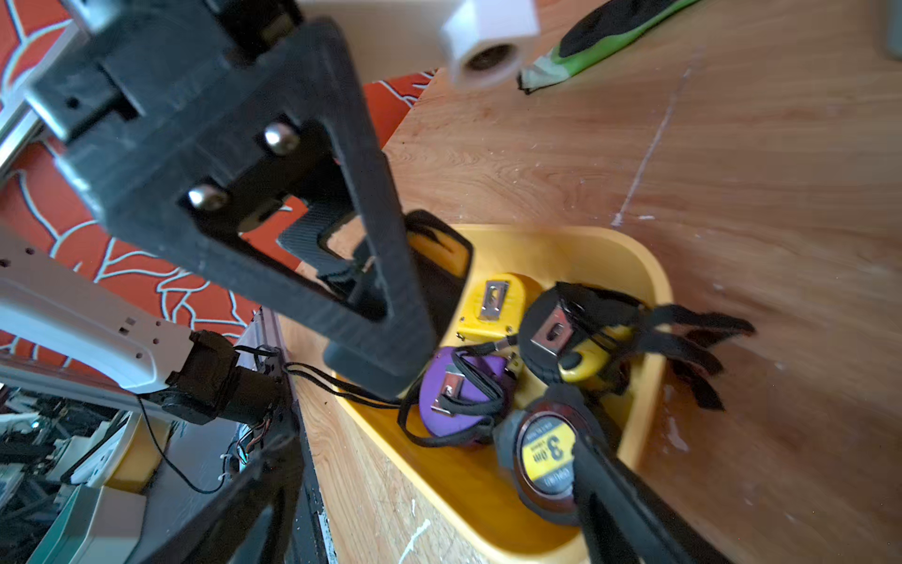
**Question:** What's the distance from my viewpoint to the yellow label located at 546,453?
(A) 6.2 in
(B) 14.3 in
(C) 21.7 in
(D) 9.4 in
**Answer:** (A)

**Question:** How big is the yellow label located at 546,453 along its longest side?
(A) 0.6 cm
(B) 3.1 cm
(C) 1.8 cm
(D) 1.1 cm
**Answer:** (B)

